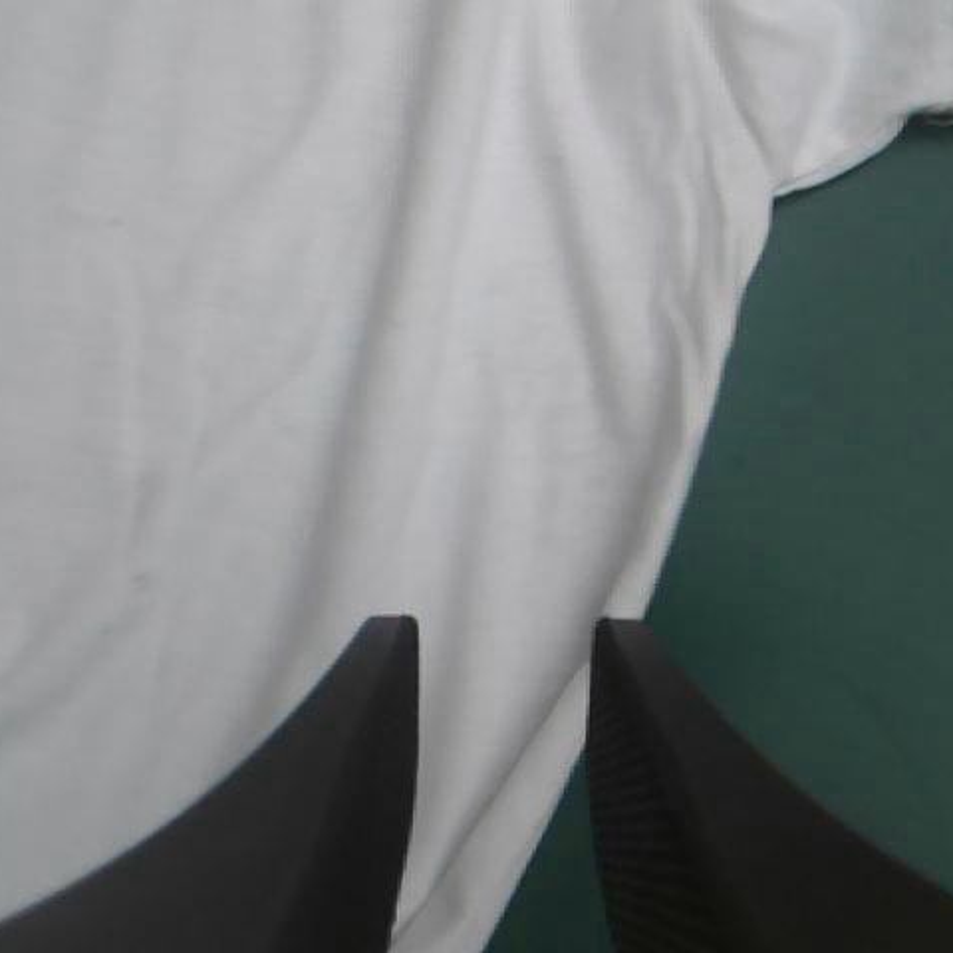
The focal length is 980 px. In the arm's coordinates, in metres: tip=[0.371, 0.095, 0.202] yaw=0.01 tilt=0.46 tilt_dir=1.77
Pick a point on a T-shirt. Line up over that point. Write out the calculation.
T-shirt: pixel (288, 318)
Spot straight below the gripper: (538, 606)
Offset right in the image ~ -0.066 m
Offset up in the image ~ 0.072 m
Image right, in the arm's axes = (cos(yaw), sin(yaw)) = (cos(0.01), sin(0.01)) = (1.000, 0.010)
Image up, in the arm's axes = (-sin(yaw), cos(yaw)) = (-0.010, 1.000)
Move = offset right * image right + offset up * image up = -0.066 * (1.000, 0.010) + 0.072 * (-0.010, 1.000) = (-0.067, 0.071) m
Target = tip + move = (0.371, 0.095) + (-0.067, 0.071) = (0.304, 0.166) m
Length of the move = sqrt((-0.067)**2 + 0.071**2) = 0.098 m
Lined up already (within 0.02 m)? 0.098 >= 0.02, so no
